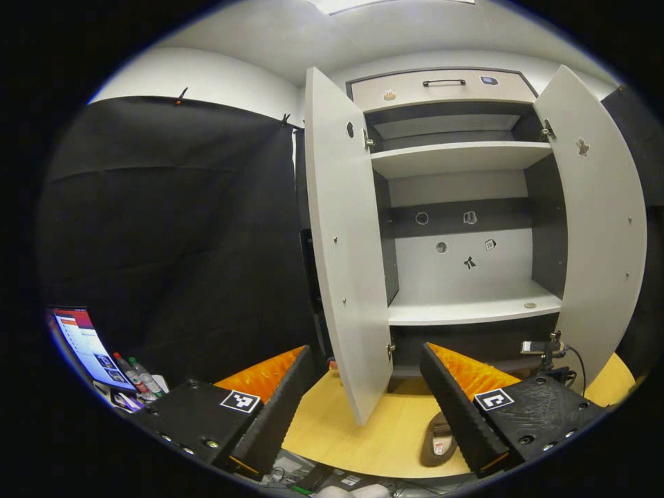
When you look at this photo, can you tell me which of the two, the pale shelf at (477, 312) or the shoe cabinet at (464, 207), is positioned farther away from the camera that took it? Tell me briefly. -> The farther one is the shoe cabinet.
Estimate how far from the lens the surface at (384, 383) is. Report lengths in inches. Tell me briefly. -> Depth: 17.3 inches.
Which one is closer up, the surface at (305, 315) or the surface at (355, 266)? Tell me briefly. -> That's the surface at (355, 266).
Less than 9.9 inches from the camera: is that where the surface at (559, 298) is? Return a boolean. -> False
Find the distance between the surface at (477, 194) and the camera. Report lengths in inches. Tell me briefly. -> The depth is 24.3 inches.
